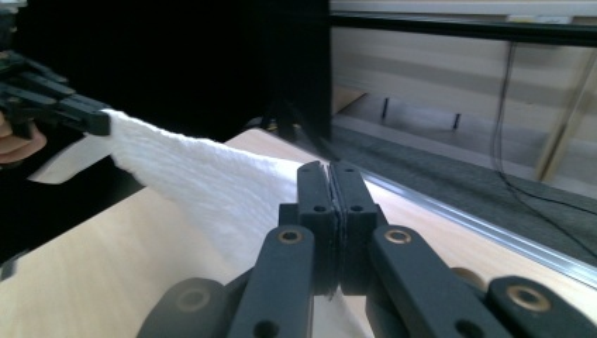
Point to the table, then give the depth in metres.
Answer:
(106, 259), 0.490 metres

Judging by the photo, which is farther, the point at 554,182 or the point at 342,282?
the point at 554,182

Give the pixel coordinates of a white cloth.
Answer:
[204, 190]

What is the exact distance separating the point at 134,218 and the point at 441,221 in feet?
1.707

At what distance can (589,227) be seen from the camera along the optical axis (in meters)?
1.095

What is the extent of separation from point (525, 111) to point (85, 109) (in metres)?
1.452

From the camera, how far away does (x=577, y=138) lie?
1119mm

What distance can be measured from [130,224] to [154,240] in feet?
0.254

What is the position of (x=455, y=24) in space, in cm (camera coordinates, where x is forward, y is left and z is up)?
(109.4, -57.1, 52.4)

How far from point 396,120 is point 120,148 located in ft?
6.043

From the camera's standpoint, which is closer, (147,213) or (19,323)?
(19,323)

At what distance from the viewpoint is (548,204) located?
3.935 feet

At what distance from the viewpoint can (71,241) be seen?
541mm

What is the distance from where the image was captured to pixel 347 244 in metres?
0.081

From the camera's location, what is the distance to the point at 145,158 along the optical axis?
23.8 cm

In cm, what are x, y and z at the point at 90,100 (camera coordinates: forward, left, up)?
(26.6, 18.1, 6.1)

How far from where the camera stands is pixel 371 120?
196.0cm

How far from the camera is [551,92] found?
1.106 metres

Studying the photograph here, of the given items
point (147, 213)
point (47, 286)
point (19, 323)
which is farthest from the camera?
point (147, 213)
